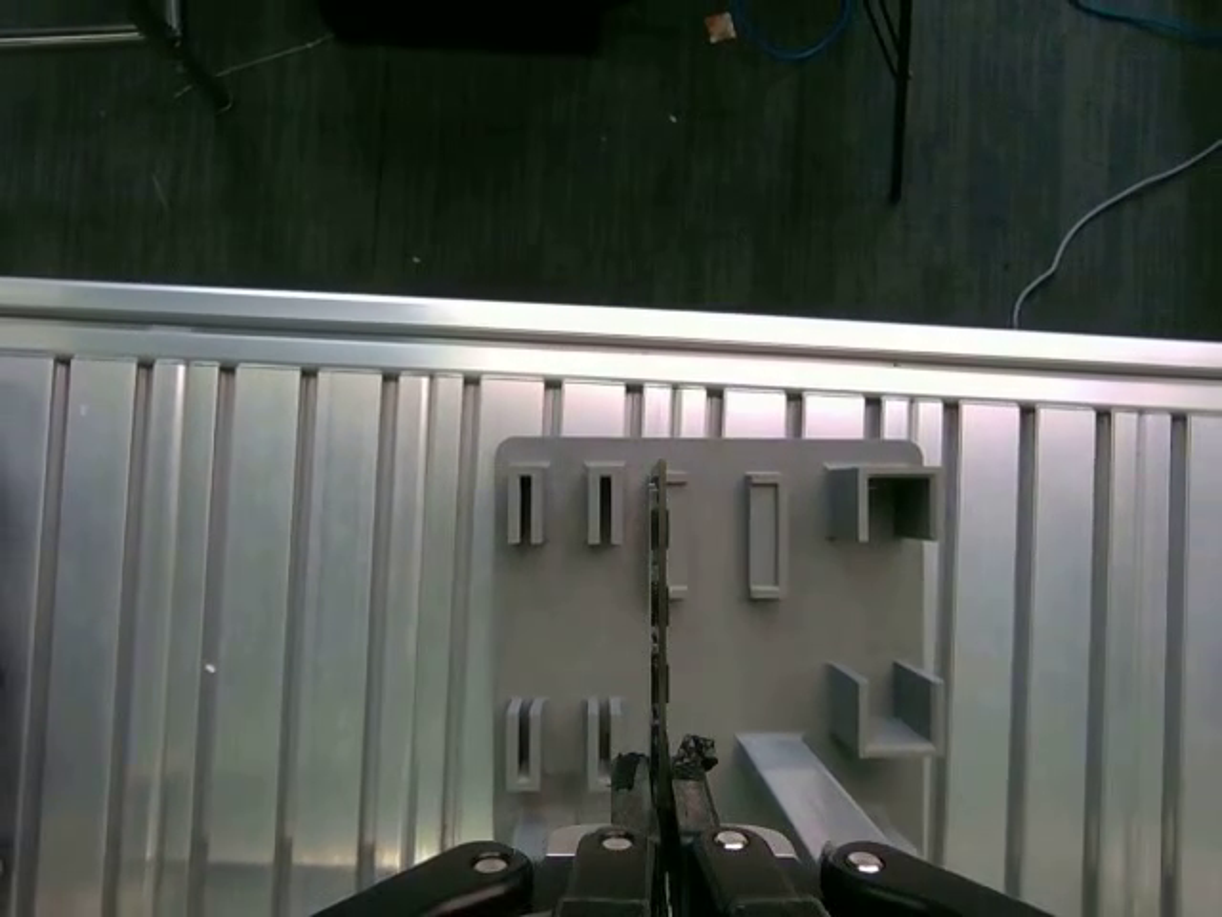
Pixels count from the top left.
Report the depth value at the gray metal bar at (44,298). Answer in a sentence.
Measured from the camera, the gray metal bar at (44,298) is 359 mm away.

